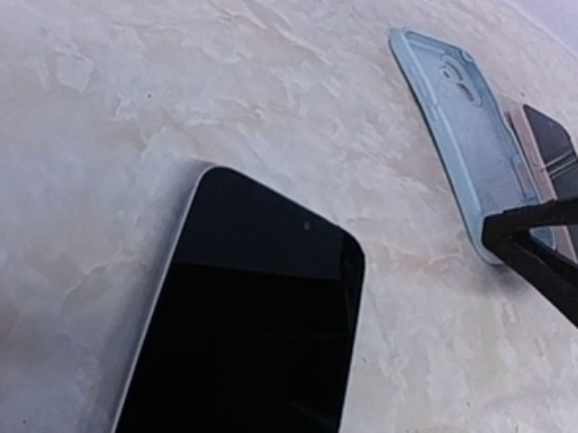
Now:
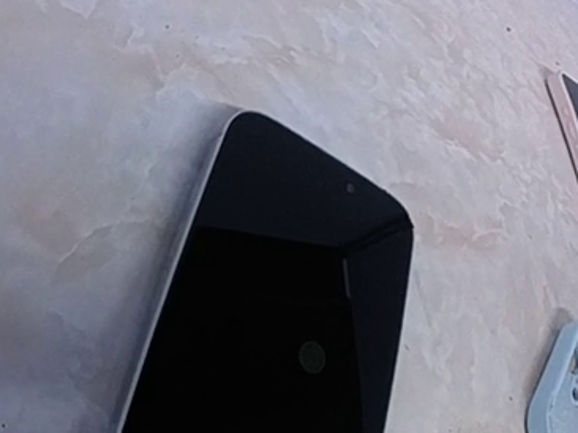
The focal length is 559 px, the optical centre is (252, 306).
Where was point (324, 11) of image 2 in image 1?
[288, 70]
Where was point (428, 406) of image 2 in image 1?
[385, 410]
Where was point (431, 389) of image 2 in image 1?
[388, 395]
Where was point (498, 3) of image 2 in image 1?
[461, 43]
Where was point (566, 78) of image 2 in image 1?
[527, 108]
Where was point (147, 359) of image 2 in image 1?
[137, 369]
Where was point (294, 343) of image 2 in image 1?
[258, 356]
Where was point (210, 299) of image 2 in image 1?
[187, 321]
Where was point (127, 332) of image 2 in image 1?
[121, 349]
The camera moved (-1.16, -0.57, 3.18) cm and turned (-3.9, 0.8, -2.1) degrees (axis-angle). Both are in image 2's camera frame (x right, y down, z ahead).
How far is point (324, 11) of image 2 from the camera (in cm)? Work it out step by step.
In image 1: (288, 70)
Lens distortion: too large to triangulate
Estimated depth ~ 20.2 cm
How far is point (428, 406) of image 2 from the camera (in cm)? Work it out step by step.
In image 1: (385, 410)
Lens distortion: too large to triangulate
Estimated depth ~ 17.4 cm
